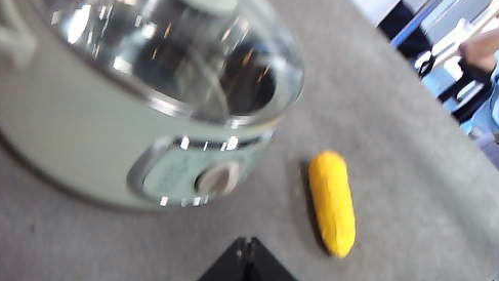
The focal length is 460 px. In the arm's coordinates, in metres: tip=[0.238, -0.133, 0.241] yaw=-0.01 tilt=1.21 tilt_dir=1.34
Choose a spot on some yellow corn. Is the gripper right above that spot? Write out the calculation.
Yellow corn: pixel (328, 171)
Spot straight below the gripper: below the image
Offset right in the image ~ 0.217 m
Offset up in the image ~ 0.296 m
Image right, in the arm's axes = (cos(yaw), sin(yaw)) = (cos(-0.01), sin(-0.01)) = (1.000, -0.010)
Image up, in the arm's axes = (-sin(yaw), cos(yaw)) = (0.010, 1.000)
Move = offset right * image right + offset up * image up = 0.217 * (1.000, -0.010) + 0.296 * (0.010, 1.000) = (0.220, 0.294) m
New position = tip + move = (0.238, -0.133) + (0.220, 0.294) = (0.458, 0.161) m
Length of the move = sqrt(0.220**2 + 0.294**2) = 0.367 m
Lined up (within 0.02 m)? 0.367 >= 0.02, so no
